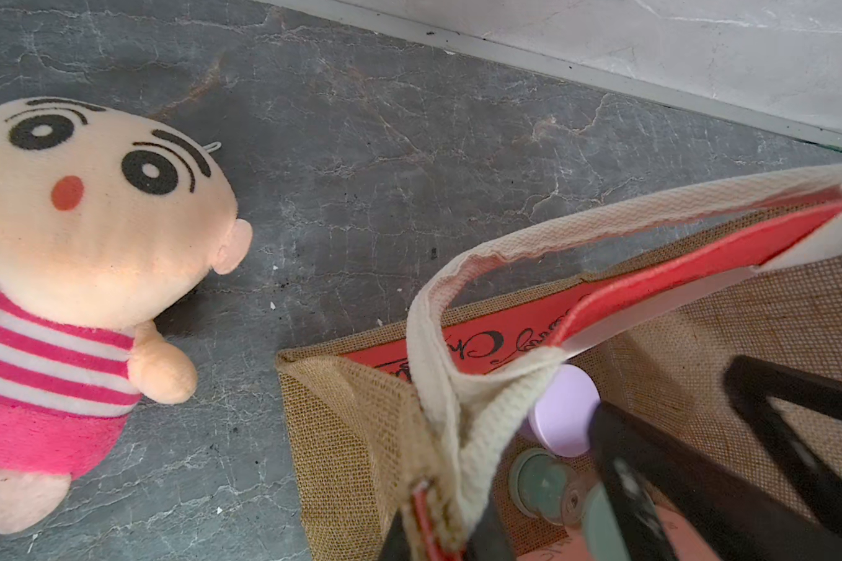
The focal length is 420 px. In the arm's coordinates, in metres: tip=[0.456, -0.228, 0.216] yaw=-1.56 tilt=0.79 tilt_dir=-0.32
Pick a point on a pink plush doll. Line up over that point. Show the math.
Pink plush doll: at (93, 204)
Where the gripper would land: (351, 435)
Offset right in the image: about -0.125 m
Offset up in the image: about 0.098 m
Image right, in the arm's axes = (cos(yaw), sin(yaw)) = (cos(-1.56), sin(-1.56)) = (0.011, -1.000)
Image up, in the arm's axes = (-sin(yaw), cos(yaw)) = (1.000, 0.011)
Move = offset right * image right + offset up * image up = -0.125 * (0.011, -1.000) + 0.098 * (1.000, 0.011) = (0.097, 0.126) m
Goal = tip + move = (0.456, -0.228) + (0.097, 0.126) = (0.553, -0.102) m
Distance to move = sqrt(0.097^2 + 0.126^2) = 0.159 m
Lined up to begin with (within 0.02 m)? 0.159 >= 0.02, so no
